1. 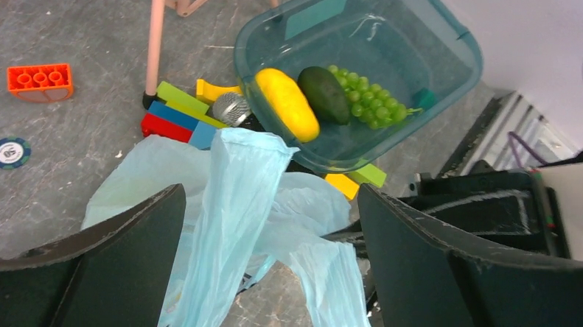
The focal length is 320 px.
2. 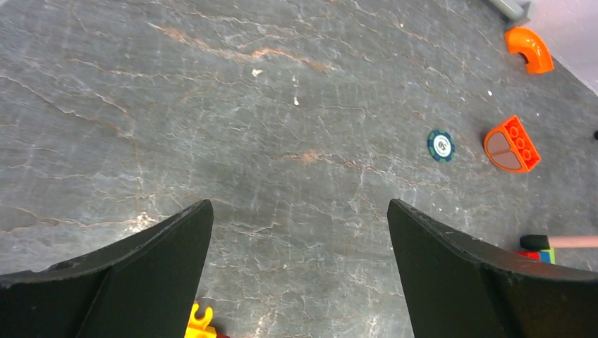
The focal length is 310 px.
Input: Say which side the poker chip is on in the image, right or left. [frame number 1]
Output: left
